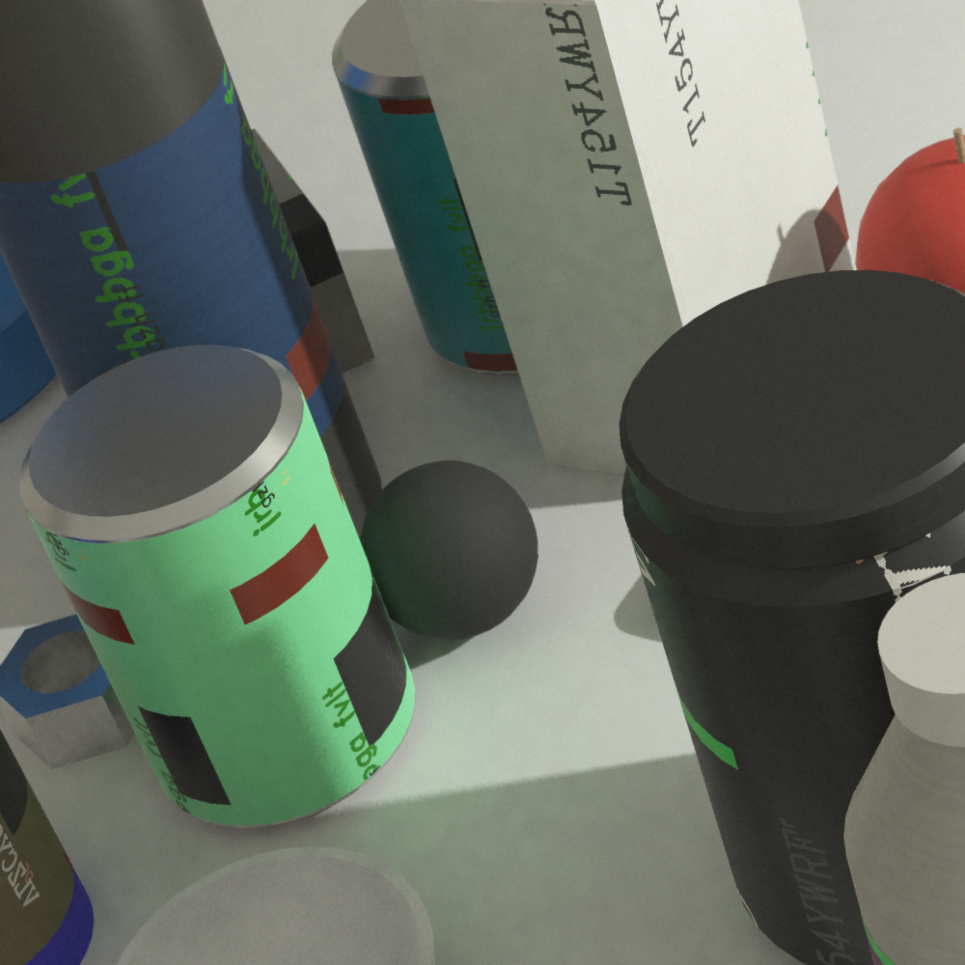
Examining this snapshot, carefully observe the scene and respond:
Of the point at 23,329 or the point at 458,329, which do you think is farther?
the point at 23,329

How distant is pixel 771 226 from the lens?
754mm

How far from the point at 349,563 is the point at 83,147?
0.126m

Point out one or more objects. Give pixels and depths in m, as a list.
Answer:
- can [221,583]: 0.638 m

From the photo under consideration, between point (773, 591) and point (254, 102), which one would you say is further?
point (254, 102)

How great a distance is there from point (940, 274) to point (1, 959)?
1.010ft

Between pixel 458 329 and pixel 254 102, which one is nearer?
pixel 458 329

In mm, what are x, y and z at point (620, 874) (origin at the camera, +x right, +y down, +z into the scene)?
(34, 96, 648)

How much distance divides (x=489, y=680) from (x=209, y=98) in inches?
6.79

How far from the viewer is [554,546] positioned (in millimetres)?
751

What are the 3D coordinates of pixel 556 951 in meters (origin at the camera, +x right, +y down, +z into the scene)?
(0.018, 0.113, 0.635)

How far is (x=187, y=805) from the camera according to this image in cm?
69.5

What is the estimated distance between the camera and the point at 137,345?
711 mm

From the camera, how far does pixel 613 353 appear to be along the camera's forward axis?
28.90 inches

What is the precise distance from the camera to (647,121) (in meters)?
0.683

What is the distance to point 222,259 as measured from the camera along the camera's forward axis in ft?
2.315

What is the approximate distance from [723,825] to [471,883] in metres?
0.086

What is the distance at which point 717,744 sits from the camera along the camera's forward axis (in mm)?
569
